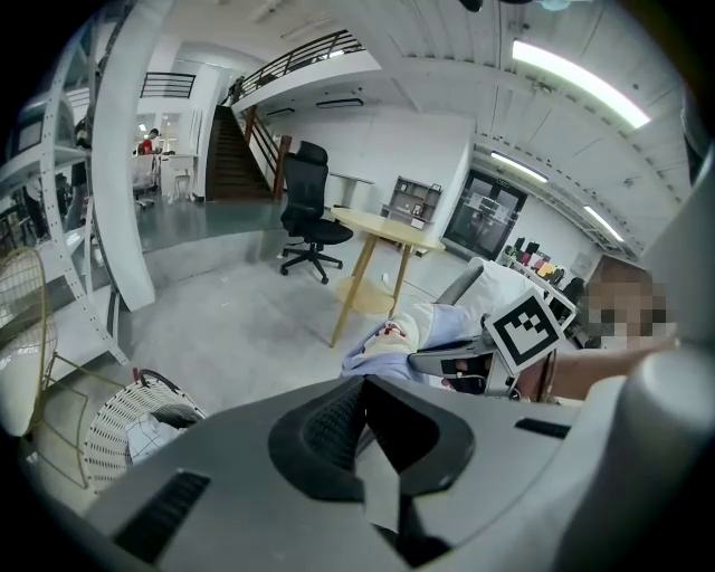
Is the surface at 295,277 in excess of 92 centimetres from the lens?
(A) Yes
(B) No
A
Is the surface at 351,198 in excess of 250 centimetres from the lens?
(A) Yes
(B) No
A
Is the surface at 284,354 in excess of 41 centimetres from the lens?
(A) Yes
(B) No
A
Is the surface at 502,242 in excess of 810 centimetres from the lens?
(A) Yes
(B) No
B
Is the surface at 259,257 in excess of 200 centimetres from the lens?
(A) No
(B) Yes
A
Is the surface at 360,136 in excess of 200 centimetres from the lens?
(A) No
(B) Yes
B
